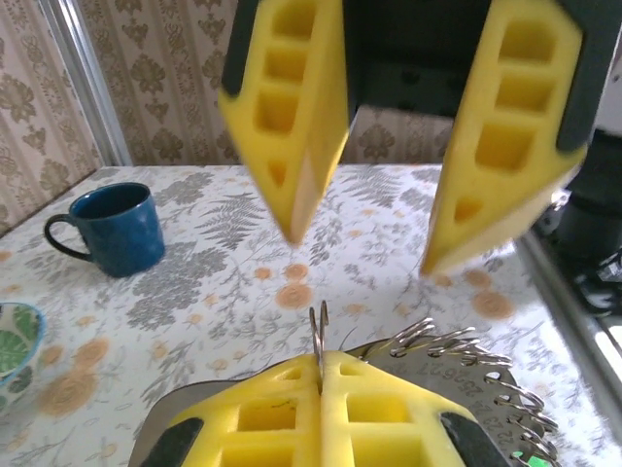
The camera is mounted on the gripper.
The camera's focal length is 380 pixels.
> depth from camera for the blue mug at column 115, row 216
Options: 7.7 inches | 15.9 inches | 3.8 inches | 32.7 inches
15.9 inches
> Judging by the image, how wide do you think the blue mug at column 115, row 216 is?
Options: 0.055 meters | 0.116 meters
0.116 meters
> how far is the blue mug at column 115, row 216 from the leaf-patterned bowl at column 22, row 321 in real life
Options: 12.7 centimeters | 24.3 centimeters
12.7 centimeters
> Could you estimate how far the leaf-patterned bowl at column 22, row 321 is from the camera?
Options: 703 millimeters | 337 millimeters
337 millimeters
